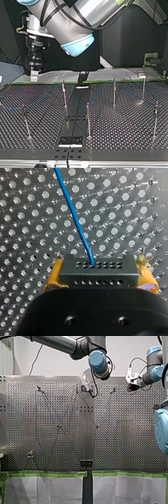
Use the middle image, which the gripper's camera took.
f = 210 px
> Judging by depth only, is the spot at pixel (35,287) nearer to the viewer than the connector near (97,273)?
no
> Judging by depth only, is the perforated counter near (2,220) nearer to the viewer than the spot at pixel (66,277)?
no
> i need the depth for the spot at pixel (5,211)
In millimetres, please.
about 289 mm
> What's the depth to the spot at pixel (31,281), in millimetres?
about 312 mm
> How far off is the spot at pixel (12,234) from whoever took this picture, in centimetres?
about 29.8 cm
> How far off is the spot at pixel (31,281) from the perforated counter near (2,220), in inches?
about 3.7 in
